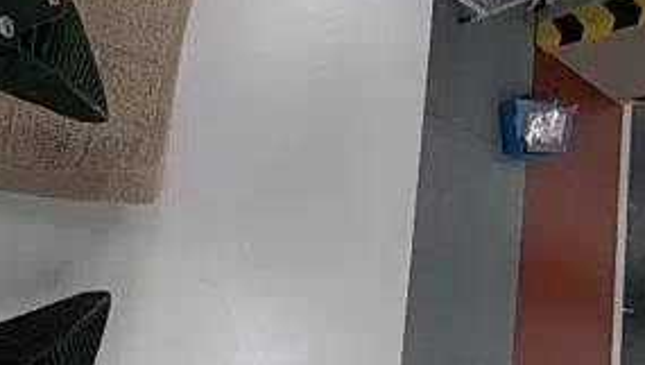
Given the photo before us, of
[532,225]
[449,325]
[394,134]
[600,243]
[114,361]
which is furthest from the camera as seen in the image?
[600,243]

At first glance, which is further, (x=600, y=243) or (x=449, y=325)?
(x=600, y=243)

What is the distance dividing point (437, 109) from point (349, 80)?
55.47 inches

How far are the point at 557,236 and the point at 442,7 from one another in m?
1.07

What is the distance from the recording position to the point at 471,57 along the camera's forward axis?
1.79 meters

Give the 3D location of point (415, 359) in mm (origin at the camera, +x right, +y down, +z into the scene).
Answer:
(280, 538, 1494)

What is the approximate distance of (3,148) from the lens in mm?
178

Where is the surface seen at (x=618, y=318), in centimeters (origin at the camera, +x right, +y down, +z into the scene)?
(141.6, 65.4, 241.8)

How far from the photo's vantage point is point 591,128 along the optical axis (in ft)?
7.74

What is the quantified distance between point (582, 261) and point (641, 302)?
709mm

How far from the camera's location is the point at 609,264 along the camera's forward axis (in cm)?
238.5

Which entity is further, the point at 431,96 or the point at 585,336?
the point at 585,336

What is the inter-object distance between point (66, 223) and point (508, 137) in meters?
1.84

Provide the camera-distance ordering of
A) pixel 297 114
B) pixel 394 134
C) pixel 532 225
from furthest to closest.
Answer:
pixel 532 225
pixel 394 134
pixel 297 114

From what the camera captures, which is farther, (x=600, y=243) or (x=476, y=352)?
(x=600, y=243)

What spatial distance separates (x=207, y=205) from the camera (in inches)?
9.16

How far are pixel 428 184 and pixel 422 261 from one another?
0.25 meters

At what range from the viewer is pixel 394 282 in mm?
304

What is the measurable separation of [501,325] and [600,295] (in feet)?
2.66

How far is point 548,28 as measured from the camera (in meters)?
2.04

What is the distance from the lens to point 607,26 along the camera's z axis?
1900mm

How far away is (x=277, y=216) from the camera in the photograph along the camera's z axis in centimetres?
25.7

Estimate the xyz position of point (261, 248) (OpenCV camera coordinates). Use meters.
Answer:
(-0.032, 0.034, 0.249)
